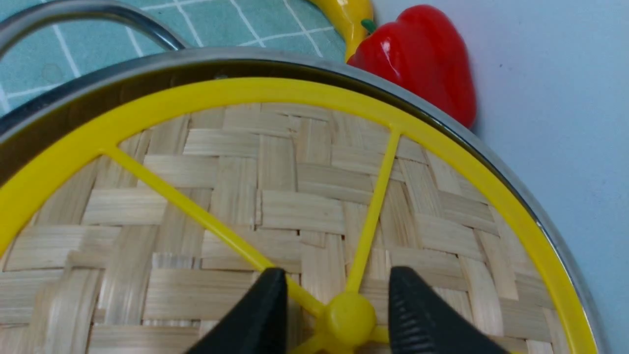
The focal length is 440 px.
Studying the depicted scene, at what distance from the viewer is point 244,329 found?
83mm

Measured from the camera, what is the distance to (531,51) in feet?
0.90

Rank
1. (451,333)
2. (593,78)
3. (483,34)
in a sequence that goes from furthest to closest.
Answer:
1. (483,34)
2. (593,78)
3. (451,333)

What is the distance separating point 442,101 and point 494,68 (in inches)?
1.62

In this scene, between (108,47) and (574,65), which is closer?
(574,65)

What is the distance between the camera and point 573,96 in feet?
0.85

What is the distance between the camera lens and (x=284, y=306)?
105mm

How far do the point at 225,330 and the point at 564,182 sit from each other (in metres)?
0.26

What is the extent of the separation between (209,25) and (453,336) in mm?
335

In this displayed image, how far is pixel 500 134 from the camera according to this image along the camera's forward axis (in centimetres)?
31.8

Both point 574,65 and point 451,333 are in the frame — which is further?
point 574,65

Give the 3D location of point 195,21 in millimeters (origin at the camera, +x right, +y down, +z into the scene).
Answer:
(-102, -130, 355)

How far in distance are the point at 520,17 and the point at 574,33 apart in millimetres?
37

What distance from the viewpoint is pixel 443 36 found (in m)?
0.32

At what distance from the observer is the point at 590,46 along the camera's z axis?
238mm

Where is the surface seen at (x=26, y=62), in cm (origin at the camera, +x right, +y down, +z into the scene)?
(-19.6, -8.1, 29.4)

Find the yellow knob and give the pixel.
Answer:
(346, 316)

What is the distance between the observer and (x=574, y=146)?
0.27 m
